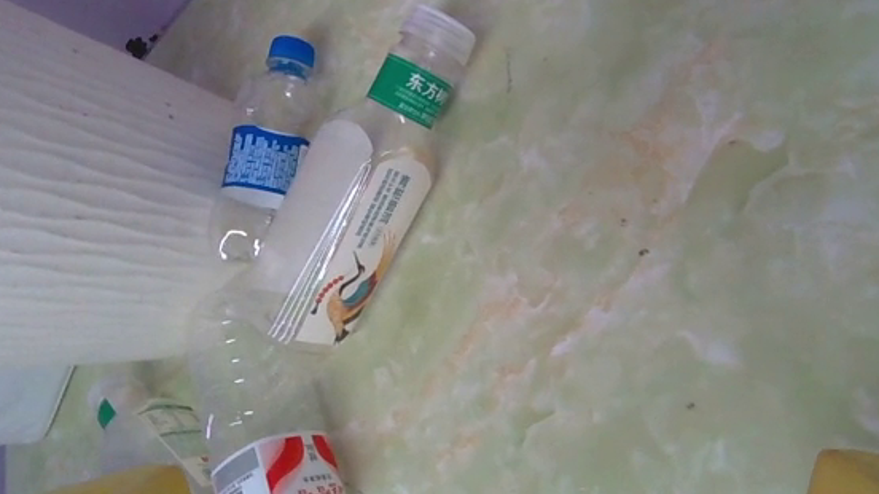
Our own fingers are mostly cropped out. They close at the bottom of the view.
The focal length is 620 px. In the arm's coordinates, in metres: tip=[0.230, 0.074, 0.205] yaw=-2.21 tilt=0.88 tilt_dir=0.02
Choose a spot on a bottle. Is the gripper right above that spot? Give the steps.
Bottle: at (268, 142)
Spot straight below the gripper: (791, 418)
Gap right in the picture ≈ -0.275 m
Gap up in the picture ≈ 0.169 m
Picture right, in the arm's axes = (cos(yaw), sin(yaw)) = (cos(-2.21), sin(-2.21)) = (-0.597, -0.803)
Picture up, in the arm's axes = (-sin(yaw), cos(yaw)) = (0.803, -0.597)
Move = gap right × picture right + gap up × picture up = -0.275 × (-0.597, -0.803) + 0.169 × (0.803, -0.597) = (0.300, 0.120) m
Target = tip + move = (0.230, 0.074) + (0.300, 0.120) = (0.530, 0.194) m
Length of the move = √(0.300² + 0.120²) = 0.323 m
Lined up (within 0.02 m)? 0.323 ≥ 0.02, so no
